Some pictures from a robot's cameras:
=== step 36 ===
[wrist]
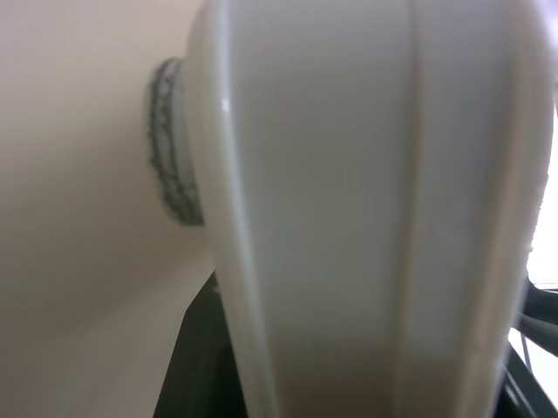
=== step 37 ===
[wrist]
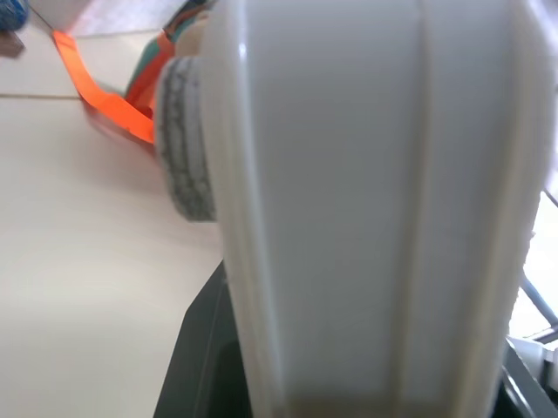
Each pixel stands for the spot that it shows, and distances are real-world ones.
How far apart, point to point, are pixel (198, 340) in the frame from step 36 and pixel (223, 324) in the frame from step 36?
The distance is about 0.2 inches.
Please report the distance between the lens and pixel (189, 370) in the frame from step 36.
About 2.3 inches from the camera.
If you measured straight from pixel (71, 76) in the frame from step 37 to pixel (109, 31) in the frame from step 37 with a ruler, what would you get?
That's roughly 4.6 inches.
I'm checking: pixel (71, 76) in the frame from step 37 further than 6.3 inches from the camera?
yes
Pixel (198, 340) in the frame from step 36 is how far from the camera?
2.4 inches, roughly.
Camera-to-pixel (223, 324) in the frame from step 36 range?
Maybe 2.5 inches.
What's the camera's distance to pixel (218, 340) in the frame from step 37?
Depth: 2.3 inches.
